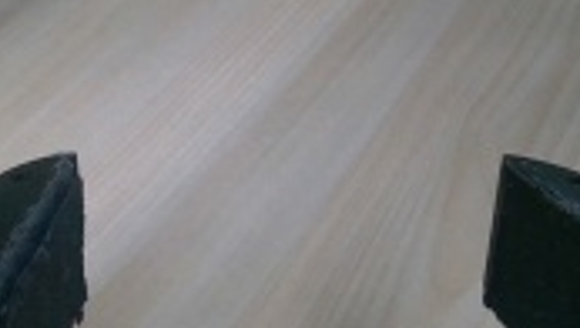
| the spot at x=155, y=189 distance to camera | 189 mm |
| estimated depth of the spot at x=484, y=98 | 223 mm |
| the spot at x=380, y=88 distance from viewpoint | 221 mm |
| Euclidean distance the spot at x=155, y=189 to the spot at x=477, y=209 | 85 mm |
| depth reading for the spot at x=266, y=158 | 199 mm |
| the spot at x=477, y=162 depth from viewpoint | 207 mm |
